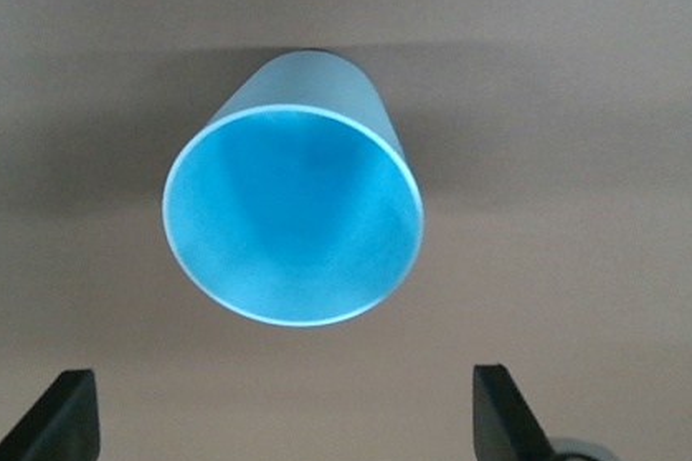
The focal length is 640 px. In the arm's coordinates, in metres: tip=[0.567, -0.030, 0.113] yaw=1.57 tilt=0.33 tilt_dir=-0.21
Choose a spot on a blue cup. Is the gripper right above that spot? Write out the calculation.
Blue cup: at (294, 212)
Spot straight below the gripper: (319, 166)
Gap right in the picture ≈ -0.008 m
Gap up in the picture ≈ -0.009 m
Picture right, in the arm's axes = (cos(yaw), sin(yaw)) = (cos(1.57), sin(1.57)) = (0.001, 1.000)
Picture up, in the arm's axes = (-sin(yaw), cos(yaw)) = (-1.000, 0.001)
Move = gap right × picture right + gap up × picture up = -0.008 × (0.001, 1.000) + (-0.009) × (-1.000, 0.001) = (0.009, -0.008) m
New position = tip + move = (0.567, -0.030) + (0.009, -0.008) = (0.576, -0.038) m
Distance to move = √(0.009² + (-0.008)²) = 0.012 m
Lined up (within 0.02 m)? 0.012 < 0.02, so yes
